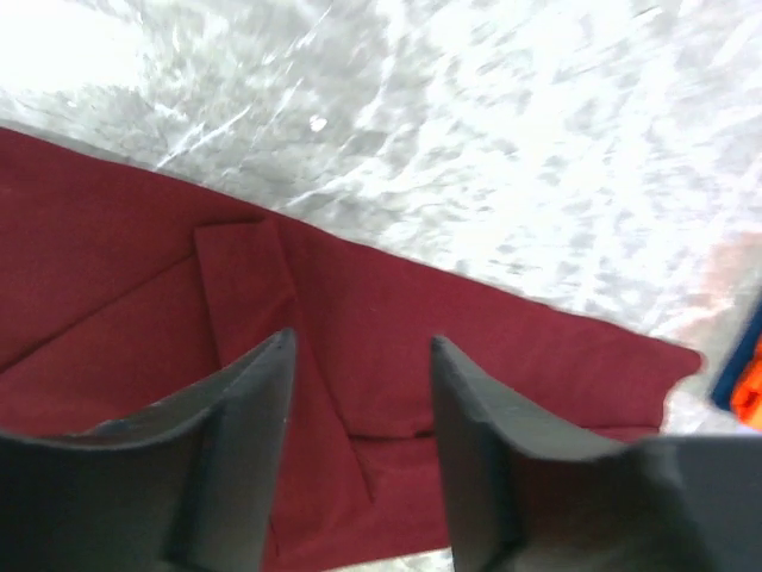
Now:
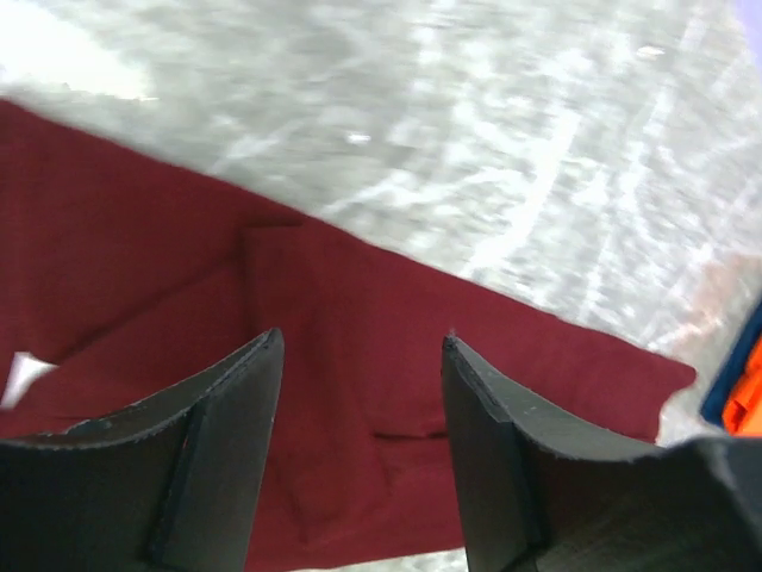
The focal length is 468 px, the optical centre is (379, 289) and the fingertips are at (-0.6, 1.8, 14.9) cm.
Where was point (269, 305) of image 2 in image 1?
[230, 307]
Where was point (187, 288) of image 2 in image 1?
[134, 294]
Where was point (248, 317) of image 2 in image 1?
[205, 321]
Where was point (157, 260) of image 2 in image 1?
[98, 265]
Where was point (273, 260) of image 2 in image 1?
[231, 261]
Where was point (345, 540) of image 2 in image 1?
[326, 547]
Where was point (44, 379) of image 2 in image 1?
out of view
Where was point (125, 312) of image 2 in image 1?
[66, 322]
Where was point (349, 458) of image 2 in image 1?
[323, 465]
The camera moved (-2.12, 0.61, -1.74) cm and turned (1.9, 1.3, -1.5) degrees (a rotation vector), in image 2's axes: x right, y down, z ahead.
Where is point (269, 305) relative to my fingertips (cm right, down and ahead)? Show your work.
Match in image 1: (230, 307)
Lens distortion: small
Corrected for the turn = (230, 307) rotated by (-1.9, -1.3, 1.5) degrees = (217, 319)
Disparity in x = 217 - 269 = -52 px
Pixels from centre = 217 - 379 = -162 px
Depth = (focal length · move right - pixels from centre · move ahead) / disparity = (468 · (-2.12) - (-162) · (-1.74)) / (-52) = (-992.16 - 281.88) / (-52) = -1274.04 / (-52) = 24.5 cm
Right of the camera = (x - centre x) · depth / focal length = (269 - 379) · 24.5 / 468 = -5.8 cm
Down from the camera = (y - centre y) · depth / focal length = (305 - 289) · 24.5 / 468 = 0.8 cm
From the fingertips = (right, down, depth) - fingertips = (-5.8, 0.8, 24.5) - (-0.6, 1.8, 14.9) = (-5.2, -1.0, 9.6) cm
Between the fingers? no
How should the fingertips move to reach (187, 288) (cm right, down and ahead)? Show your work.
Match in image 1: (134, 294)
Lens distortion: small
Corrected for the turn = (134, 294) rotated by (-1.9, -1.3, 1.5) degrees = (120, 303)
Disparity in x = 120 - 187 = -67 px
Pixels from centre = 120 - 379 = -259 px
Depth = (focal length · move right - pixels from centre · move ahead) / disparity = (468 · (-2.12) - (-259) · (-1.74)) / (-67) = (-992.16 - 450.66) / (-67) = -1442.82 / (-67) = 21.5 cm
Right of the camera = (x - centre x) · depth / focal length = (187 - 379) · 21.5 / 468 = -8.8 cm
Down from the camera = (y - centre y) · depth / focal length = (288 - 289) · 21.5 / 468 = 0.0 cm
From the fingertips = (right, down, depth) - fingertips = (-8.8, 0.0, 21.5) - (-0.6, 1.8, 14.9) = (-8.2, -1.8, 6.6) cm
Between the fingers? no
